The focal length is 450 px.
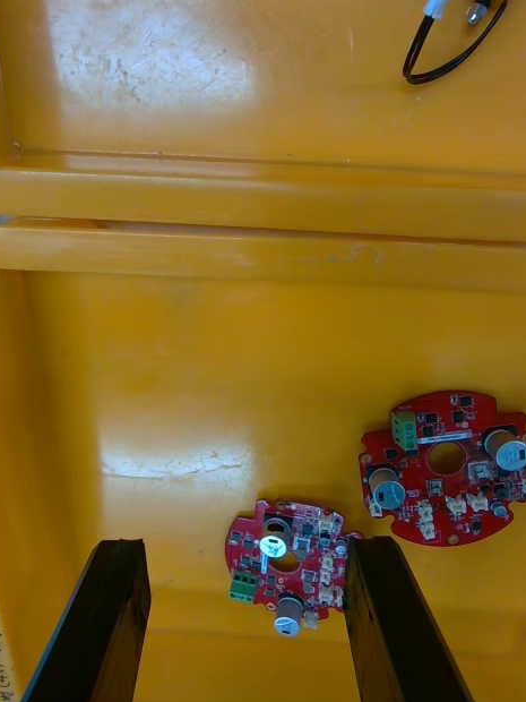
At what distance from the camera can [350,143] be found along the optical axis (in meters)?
0.19

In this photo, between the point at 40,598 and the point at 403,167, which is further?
the point at 40,598

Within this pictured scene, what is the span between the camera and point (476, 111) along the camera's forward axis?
0.18 metres

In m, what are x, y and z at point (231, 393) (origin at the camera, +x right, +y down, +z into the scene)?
(-0.017, 0.022, 0.237)

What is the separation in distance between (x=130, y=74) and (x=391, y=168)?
118 millimetres

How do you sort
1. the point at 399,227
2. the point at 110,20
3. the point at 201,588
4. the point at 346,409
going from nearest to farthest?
the point at 399,227 → the point at 110,20 → the point at 346,409 → the point at 201,588

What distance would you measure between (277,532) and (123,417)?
0.11 meters

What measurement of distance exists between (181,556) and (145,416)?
0.10m

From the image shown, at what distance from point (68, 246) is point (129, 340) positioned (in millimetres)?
86

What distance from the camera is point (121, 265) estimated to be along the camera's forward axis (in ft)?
0.49

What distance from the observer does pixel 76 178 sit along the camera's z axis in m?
0.14

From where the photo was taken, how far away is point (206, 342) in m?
0.23

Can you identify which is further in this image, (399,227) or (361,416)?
(361,416)

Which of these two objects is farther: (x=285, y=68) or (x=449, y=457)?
(x=449, y=457)

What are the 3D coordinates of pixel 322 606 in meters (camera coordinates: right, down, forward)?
(0.037, 0.159, 0.279)

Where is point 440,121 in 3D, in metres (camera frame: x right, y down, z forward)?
(0.074, -0.096, 0.184)

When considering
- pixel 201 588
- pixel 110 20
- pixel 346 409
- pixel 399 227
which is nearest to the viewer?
pixel 399 227

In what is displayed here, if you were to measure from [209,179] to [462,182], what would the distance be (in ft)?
0.35

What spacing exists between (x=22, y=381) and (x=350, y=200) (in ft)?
0.60

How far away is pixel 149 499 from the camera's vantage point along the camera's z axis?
10.53 inches

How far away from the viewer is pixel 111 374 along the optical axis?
0.23 m

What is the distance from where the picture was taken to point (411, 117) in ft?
0.60

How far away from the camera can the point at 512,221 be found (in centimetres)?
13.8
